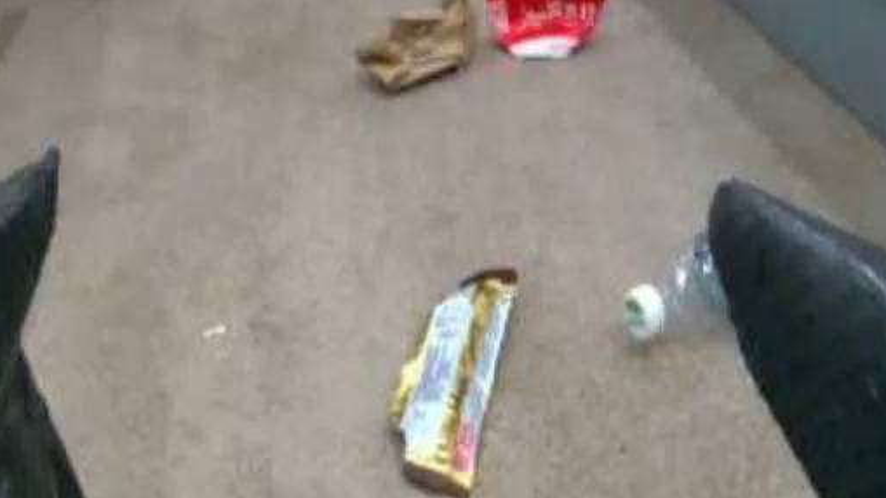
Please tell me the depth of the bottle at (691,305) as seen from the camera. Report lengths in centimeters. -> Depth: 72.3cm.
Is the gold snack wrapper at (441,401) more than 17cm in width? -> no
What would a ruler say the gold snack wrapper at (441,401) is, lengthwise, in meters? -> It comes to about 0.176m.
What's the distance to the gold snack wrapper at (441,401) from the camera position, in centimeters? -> Looks like 65.7cm.
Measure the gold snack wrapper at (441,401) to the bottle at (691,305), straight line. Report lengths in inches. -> That's roughly 9.4in.
